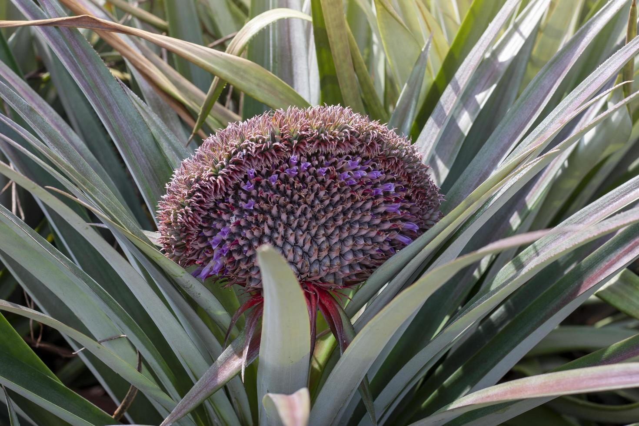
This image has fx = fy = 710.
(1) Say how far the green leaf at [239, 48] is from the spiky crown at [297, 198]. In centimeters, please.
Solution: 21.9 centimeters.
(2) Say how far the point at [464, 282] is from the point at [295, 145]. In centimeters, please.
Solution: 24.3 centimeters.
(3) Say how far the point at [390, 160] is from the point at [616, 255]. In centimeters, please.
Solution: 18.2 centimeters.
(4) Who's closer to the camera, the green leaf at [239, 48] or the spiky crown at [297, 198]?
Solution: The spiky crown.
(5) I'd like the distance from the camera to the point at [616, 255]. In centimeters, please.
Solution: 51.7 centimeters.
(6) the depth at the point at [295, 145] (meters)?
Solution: 0.473 meters.
